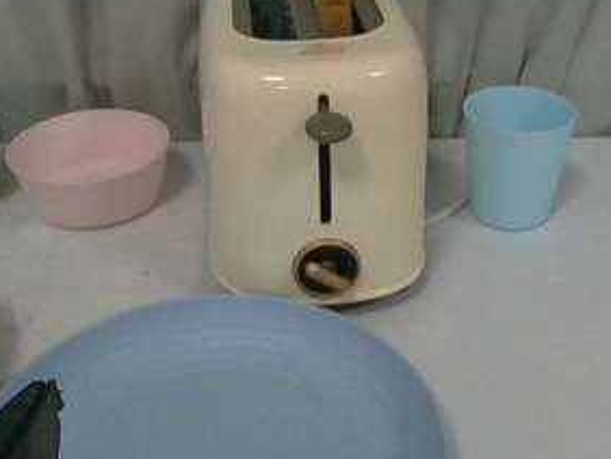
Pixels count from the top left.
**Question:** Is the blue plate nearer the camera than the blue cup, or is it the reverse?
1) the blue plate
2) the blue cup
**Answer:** 1) the blue plate

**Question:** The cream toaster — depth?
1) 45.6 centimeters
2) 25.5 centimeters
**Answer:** 1) 45.6 centimeters

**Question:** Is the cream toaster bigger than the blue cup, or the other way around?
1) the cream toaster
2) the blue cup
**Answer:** 1) the cream toaster

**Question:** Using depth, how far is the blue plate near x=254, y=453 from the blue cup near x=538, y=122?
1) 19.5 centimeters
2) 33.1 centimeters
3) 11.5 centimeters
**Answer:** 2) 33.1 centimeters

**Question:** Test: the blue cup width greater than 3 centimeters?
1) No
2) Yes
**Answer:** 2) Yes

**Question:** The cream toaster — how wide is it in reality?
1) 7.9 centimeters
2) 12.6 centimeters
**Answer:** 2) 12.6 centimeters

